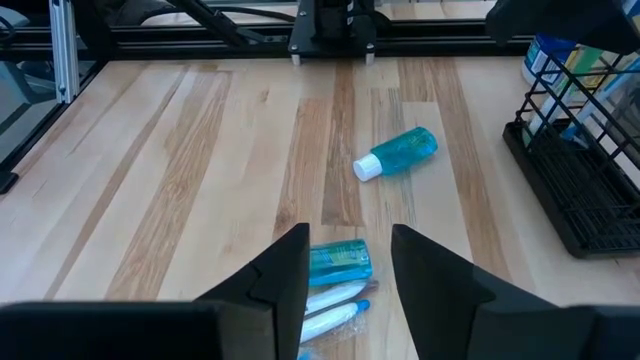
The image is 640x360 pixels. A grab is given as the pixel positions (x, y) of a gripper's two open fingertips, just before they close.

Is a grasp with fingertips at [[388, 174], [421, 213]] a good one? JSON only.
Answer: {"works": false, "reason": "finger_hits_object"}

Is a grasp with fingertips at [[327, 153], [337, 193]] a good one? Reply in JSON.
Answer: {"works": false, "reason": "misses"}

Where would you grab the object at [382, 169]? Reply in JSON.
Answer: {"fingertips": [[392, 133], [428, 173]]}

